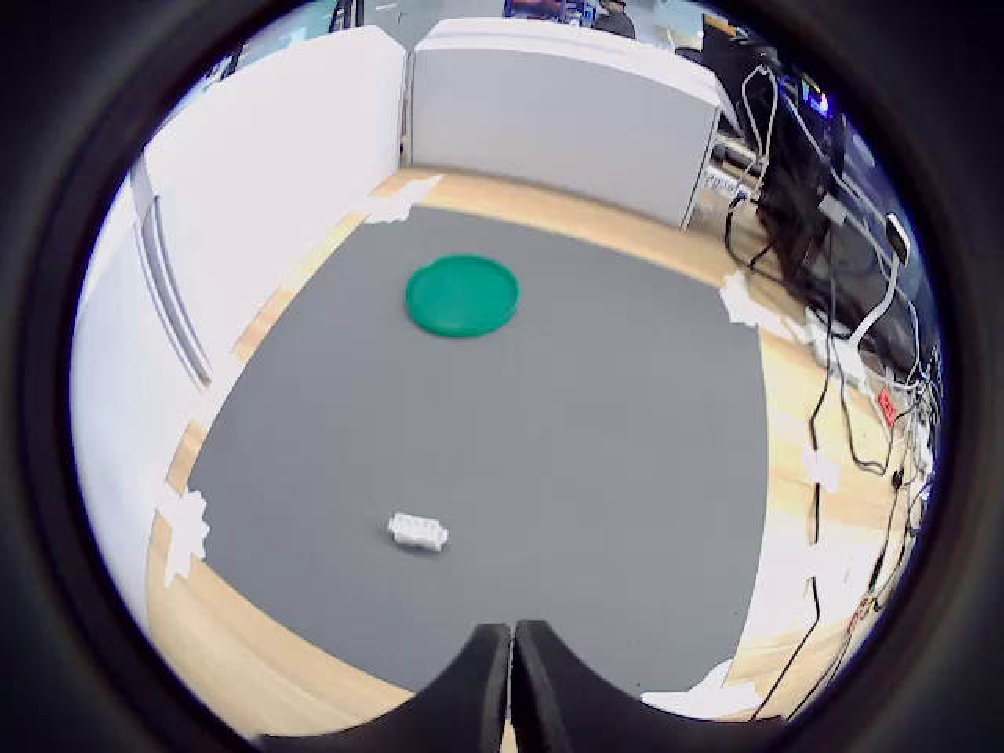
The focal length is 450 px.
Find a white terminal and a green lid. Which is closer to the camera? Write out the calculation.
White terminal: at (410, 529), depth: about 20.7 cm
Green lid: at (461, 297), depth: about 32.4 cm
Compare the depths: 20.7 < 32.4
Closer to the camera: white terminal
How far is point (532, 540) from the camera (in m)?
0.23
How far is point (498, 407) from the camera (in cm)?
27.5
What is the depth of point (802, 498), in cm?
24.3
